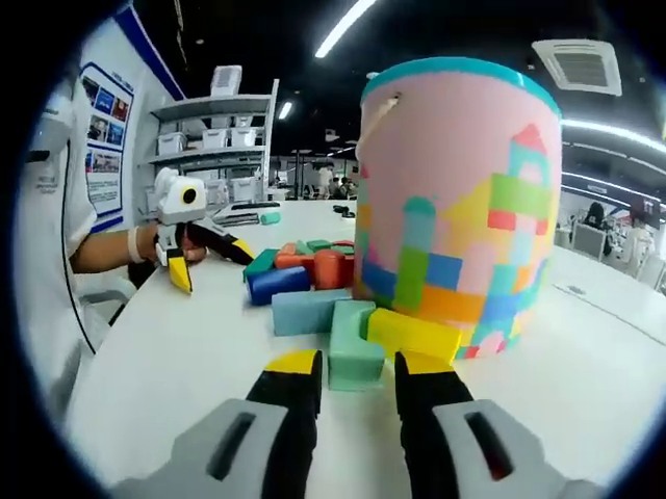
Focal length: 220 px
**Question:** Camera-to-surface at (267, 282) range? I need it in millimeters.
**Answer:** 184 millimetres.

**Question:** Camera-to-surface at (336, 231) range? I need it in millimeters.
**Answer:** 514 millimetres.

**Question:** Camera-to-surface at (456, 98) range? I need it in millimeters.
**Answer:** 88 millimetres.

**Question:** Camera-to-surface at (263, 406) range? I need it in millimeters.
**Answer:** 55 millimetres.

